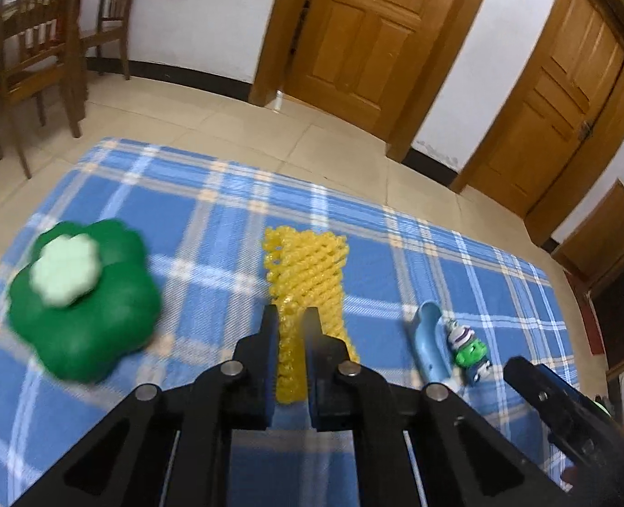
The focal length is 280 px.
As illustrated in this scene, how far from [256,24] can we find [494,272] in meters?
1.60

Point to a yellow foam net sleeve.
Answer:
(305, 273)

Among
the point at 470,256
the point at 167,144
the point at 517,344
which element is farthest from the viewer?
the point at 167,144

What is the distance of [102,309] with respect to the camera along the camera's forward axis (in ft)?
0.33

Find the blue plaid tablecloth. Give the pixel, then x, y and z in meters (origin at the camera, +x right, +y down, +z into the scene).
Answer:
(207, 214), at (-0.072, -0.027, 0.184)

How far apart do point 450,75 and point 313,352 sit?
1.55m

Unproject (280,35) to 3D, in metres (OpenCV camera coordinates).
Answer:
(-0.152, -1.174, 1.178)

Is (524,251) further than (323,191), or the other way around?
(524,251)

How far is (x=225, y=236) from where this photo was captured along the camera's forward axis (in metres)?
0.18

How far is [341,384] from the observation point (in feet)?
0.23

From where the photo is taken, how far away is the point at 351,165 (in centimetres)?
135.8

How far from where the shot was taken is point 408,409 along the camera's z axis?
2.50 inches

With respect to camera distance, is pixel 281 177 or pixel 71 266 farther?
pixel 281 177

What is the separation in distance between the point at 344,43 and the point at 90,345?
1836mm

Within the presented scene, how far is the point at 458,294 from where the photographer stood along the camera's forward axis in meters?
0.21

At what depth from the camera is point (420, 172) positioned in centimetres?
156.1

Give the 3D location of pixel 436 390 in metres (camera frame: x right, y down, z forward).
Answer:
(0.034, 0.037, 0.064)

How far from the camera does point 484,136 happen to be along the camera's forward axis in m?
1.28

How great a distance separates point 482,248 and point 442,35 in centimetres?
143.8
